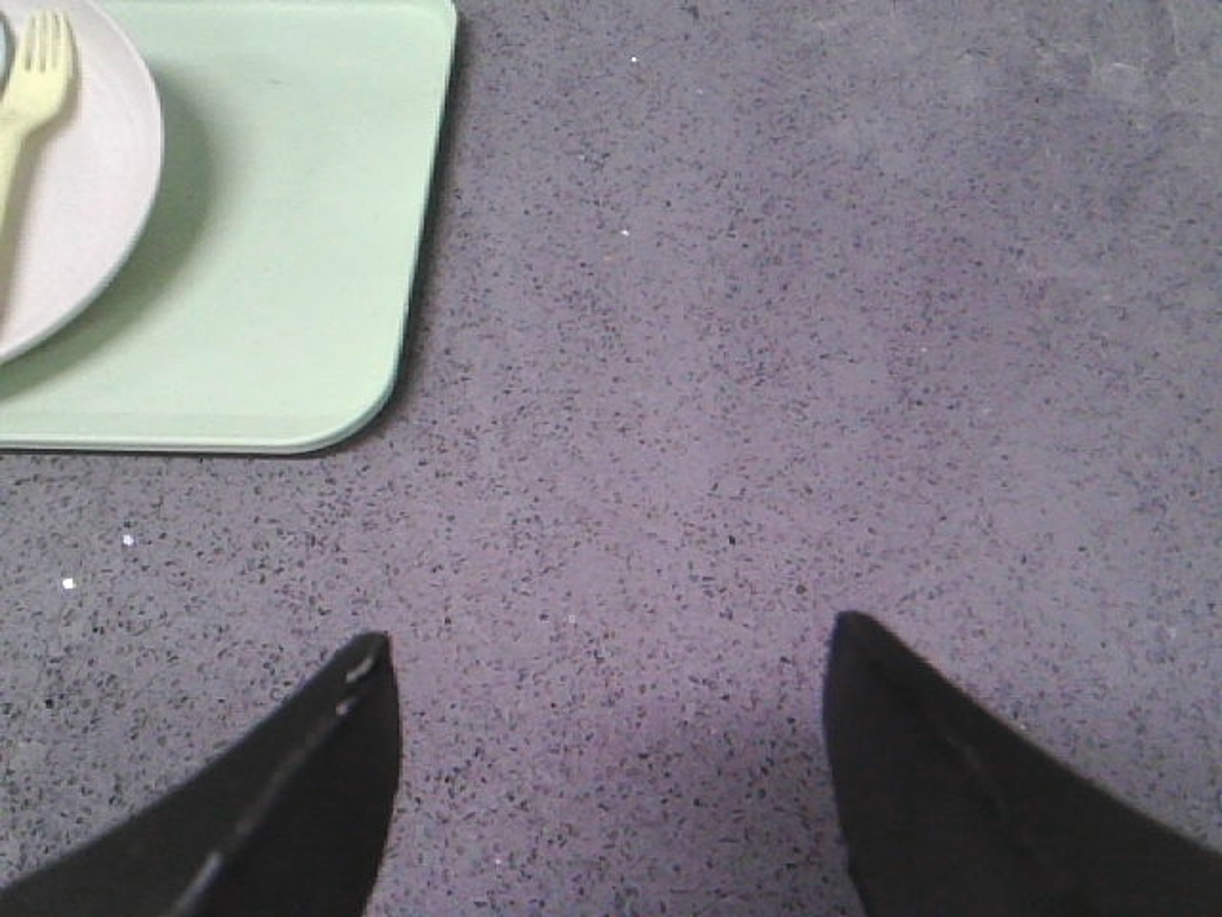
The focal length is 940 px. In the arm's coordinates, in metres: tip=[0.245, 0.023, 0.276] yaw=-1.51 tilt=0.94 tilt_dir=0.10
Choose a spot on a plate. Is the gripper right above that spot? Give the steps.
Plate: at (83, 199)
Going straight down, the gripper lands at: (668, 896)
Error right in the image: about -0.226 m
Error up in the image: about 0.262 m
Image right, in the arm's axes = (cos(yaw), sin(yaw)) = (cos(-1.51), sin(-1.51)) = (0.061, -0.998)
Image up, in the arm's axes = (-sin(yaw), cos(yaw)) = (0.998, 0.061)
Move = error right * image right + error up * image up = -0.226 * (0.061, -0.998) + 0.262 * (0.998, 0.061) = (0.248, 0.242) m
Goal = tip + move = (0.245, 0.023) + (0.248, 0.242) = (0.493, 0.265) m
Length of the move = sqrt(0.248^2 + 0.242^2) = 0.347 m
Lined up (within 0.02 m)? 0.347 >= 0.02, so no
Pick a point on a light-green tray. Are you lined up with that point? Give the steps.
Light-green tray: at (249, 325)
Going straight down, the gripper lands at: (668, 896)
Error right in the image: about -0.148 m
Error up in the image: about 0.197 m
Image right, in the arm's axes = (cos(yaw), sin(yaw)) = (cos(-1.51), sin(-1.51)) = (0.061, -0.998)
Image up, in the arm's axes = (-sin(yaw), cos(yaw)) = (0.998, 0.061)
Move = error right * image right + error up * image up = -0.148 * (0.061, -0.998) + 0.197 * (0.998, 0.061) = (0.188, 0.160) m
Goal = tip + move = (0.245, 0.023) + (0.188, 0.160) = (0.433, 0.183) m
Length of the move = sqrt(0.188^2 + 0.160^2) = 0.247 m
Lined up (within 0.02 m)? 0.247 >= 0.02, so no
